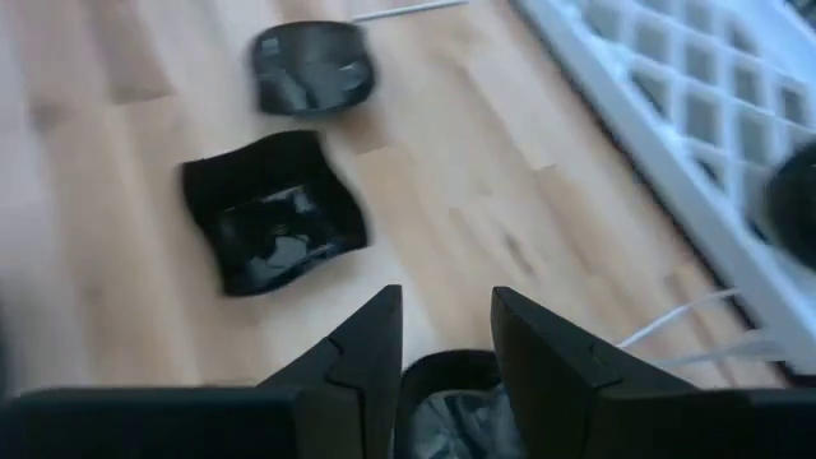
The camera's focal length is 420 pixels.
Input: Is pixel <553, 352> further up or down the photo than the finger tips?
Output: down
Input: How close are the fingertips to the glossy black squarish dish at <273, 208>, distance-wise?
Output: approx 18.1 centimetres
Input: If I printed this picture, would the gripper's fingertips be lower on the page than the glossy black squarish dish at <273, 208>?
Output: yes
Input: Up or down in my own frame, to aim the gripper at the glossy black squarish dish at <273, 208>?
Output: down
